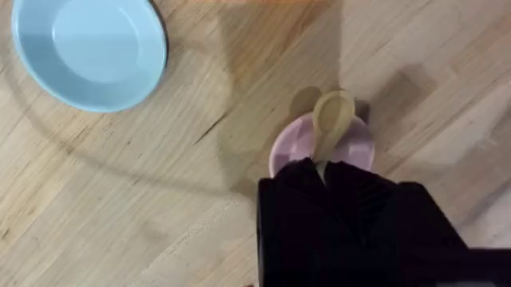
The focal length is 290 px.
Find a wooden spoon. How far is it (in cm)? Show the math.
Position in the image: (331, 119)
Edge pixels: (314, 145), (346, 92)
Size in the image = sqrt((346 - 314)^2 + (145 - 92)^2) = 62 px
Physical size ≈ 4.3 cm
Depth = focal length * physical size / size in the image = 290 * 4.3 / 62 = 20.1 cm
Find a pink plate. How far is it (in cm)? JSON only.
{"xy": [287, 143], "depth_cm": 20.7}
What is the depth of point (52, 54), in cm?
16.6
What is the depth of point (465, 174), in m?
0.251
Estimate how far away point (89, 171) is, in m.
0.204
